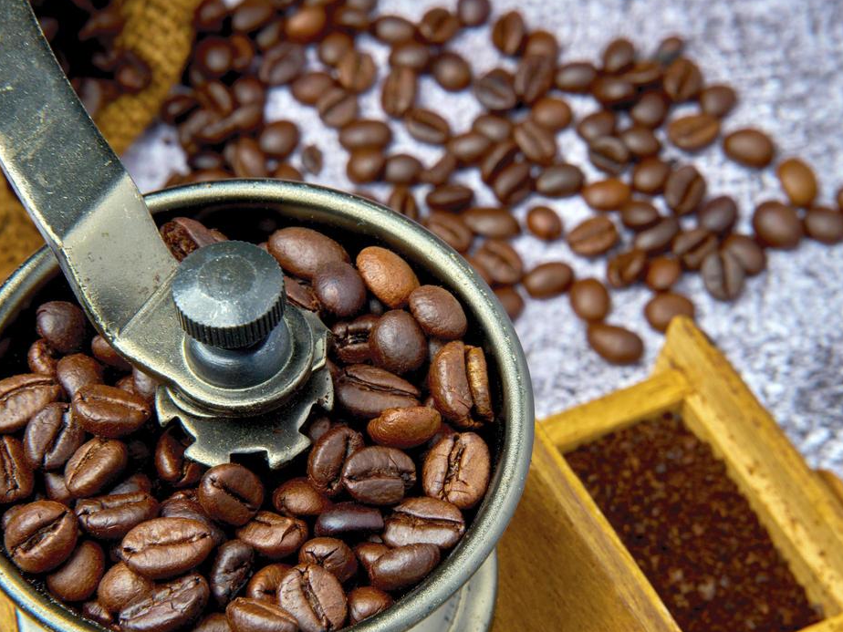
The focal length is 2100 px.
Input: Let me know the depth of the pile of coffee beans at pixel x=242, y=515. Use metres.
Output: The camera is 0.262 m from the pile of coffee beans at pixel x=242, y=515.
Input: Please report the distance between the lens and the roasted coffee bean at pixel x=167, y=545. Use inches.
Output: Approximately 10.1 in.
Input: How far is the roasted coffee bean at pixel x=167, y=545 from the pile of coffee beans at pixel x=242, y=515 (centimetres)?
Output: Around 1.1 cm, point to point.
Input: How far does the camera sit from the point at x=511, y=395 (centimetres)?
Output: Approximately 26.4 cm.
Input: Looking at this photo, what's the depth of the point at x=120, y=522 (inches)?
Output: Roughly 10.3 in from the viewpoint.
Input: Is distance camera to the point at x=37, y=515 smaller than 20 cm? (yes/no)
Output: No
